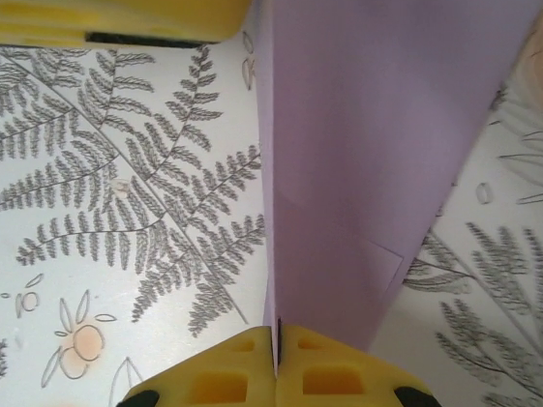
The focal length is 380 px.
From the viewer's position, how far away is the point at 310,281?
104 mm

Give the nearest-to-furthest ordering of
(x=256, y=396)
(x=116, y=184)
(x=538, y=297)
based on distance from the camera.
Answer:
(x=256, y=396) → (x=538, y=297) → (x=116, y=184)

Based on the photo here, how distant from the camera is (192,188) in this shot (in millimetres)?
114

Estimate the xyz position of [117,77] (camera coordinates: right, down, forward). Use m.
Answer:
(-0.051, -0.041, 0.123)

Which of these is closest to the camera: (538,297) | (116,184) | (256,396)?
(256,396)

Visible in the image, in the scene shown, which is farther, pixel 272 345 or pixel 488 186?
pixel 488 186

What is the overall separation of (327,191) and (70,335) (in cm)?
9.1

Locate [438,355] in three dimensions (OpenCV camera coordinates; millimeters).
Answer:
(43, 39, 97)

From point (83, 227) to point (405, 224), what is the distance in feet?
0.320

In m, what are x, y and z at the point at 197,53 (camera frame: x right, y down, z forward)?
(-0.023, -0.047, 0.119)

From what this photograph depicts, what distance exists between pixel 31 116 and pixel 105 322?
2.93 inches

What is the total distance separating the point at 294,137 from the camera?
109 mm

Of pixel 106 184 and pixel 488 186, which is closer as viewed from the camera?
pixel 488 186

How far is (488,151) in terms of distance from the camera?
3.95 inches

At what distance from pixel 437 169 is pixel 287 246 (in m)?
0.046

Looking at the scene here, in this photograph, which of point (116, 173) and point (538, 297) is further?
point (116, 173)

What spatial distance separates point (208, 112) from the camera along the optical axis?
0.116 m

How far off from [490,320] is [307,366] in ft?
0.183

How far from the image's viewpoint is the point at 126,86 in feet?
0.401

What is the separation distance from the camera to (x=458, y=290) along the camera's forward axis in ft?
0.322

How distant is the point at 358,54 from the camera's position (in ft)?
0.351

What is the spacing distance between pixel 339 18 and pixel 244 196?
2.31 inches

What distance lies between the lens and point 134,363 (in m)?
0.112
